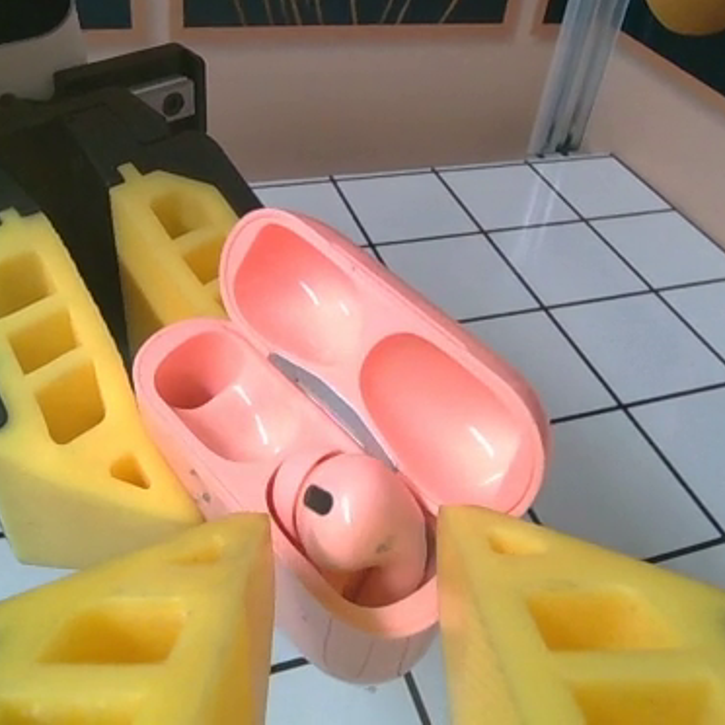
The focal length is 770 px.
The earbud seen at column 347, row 515: lateral and vertical shift needed to align the TCP? Measure in cm.

Needs 0.1 cm left and 0.4 cm up to point at the earbud seen at column 347, row 515.

